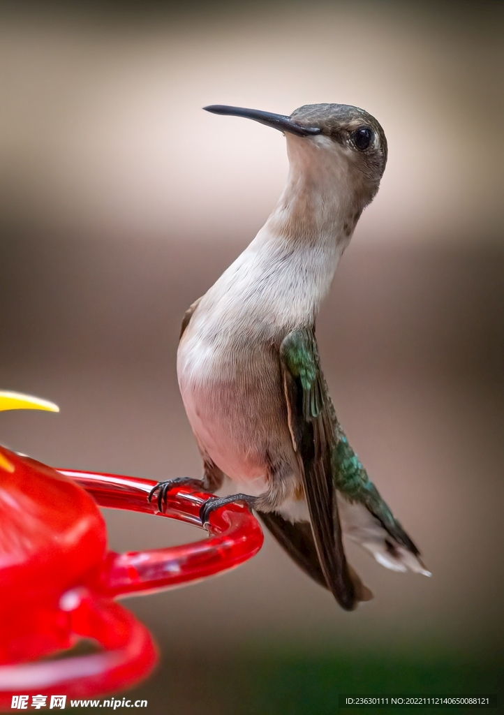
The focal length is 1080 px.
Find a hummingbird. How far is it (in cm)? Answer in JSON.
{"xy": [282, 361], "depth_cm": 15.4}
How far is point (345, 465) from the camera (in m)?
0.175
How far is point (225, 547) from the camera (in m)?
0.110
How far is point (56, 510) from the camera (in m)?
0.109
